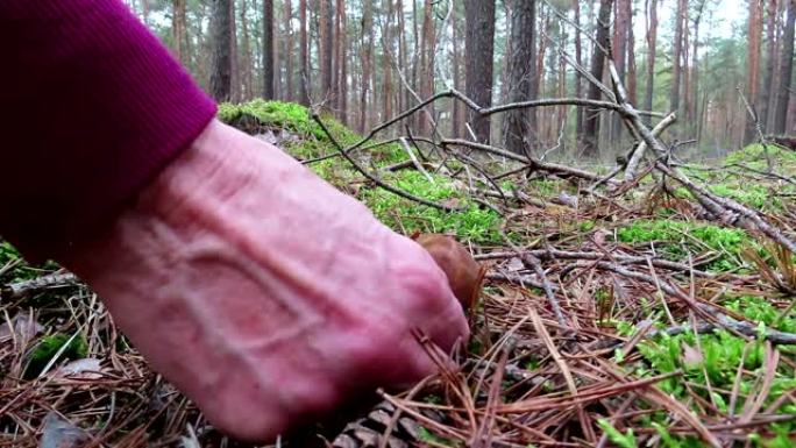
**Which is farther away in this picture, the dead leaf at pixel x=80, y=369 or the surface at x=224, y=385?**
The dead leaf at pixel x=80, y=369 is farther.

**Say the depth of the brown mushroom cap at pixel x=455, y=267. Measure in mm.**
Depth: 285 millimetres.

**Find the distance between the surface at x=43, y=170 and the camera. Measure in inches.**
Estimated at 9.5 inches.

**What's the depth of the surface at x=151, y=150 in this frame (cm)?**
I'd say 24.8 centimetres.

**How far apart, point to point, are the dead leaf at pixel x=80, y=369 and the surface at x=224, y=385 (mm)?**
That's roughly 97 millimetres.

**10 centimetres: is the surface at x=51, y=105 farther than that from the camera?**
yes

